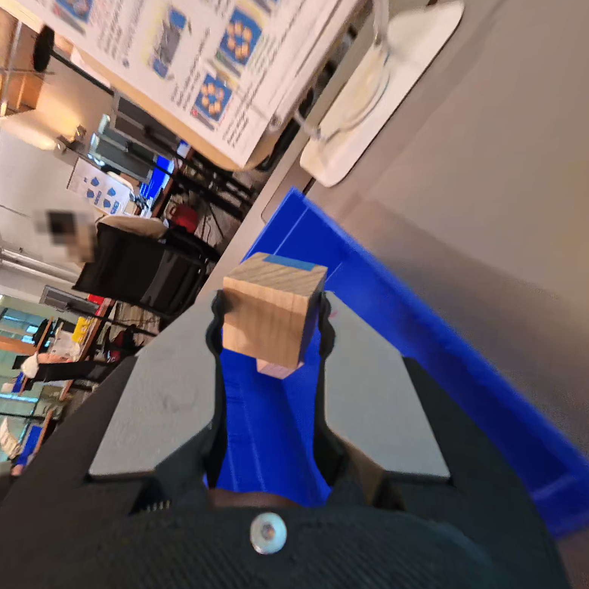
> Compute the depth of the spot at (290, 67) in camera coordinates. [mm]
About 330 millimeters.
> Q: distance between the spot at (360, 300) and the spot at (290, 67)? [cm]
It's about 24.6 centimeters.
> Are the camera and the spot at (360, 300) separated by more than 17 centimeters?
yep
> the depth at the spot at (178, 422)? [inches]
Around 2.7 inches.
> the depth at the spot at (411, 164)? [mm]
Close to 348 millimeters.
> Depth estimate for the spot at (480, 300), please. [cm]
Somewhere near 23.7 centimeters.
